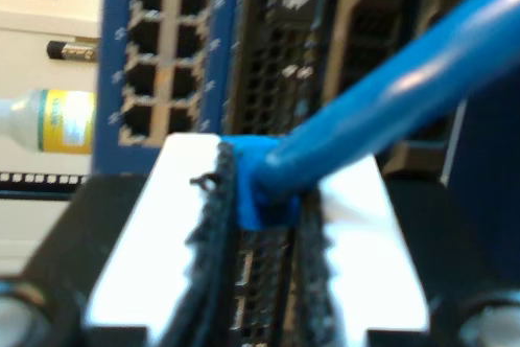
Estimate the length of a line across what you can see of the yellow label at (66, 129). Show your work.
Actual size ≈ 6.7 cm
Endpoints: (65, 151), (68, 91)
Size in the image = √((68 − 65)² + (151 − 91)²) = 60 px
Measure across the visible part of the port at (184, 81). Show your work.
Actual size ≈ 1.1 cm
Endpoints: (184, 68), (184, 98)
Size in the image = 98 − 68 = 30 px
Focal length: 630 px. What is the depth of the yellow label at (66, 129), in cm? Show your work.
Depth = focal length × actual size / size in the image = 630 × 6.7 / 60 = 70.3 cm
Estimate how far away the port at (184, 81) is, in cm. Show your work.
Depth = focal length × actual size / size in the image = 630 × 1.1 / 30 = 23.1 cm
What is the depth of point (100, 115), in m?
0.224
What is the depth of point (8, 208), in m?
2.992
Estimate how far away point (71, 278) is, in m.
0.070
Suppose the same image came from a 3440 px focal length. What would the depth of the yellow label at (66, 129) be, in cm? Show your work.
Depth = focal length × actual size / size in the image = 3440 × 6.7 / 60 = 384.1 cm
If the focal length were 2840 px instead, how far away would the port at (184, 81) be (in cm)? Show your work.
Depth = focal length × actual size / size in the image = 2840 × 1.1 / 30 = 104.1 cm
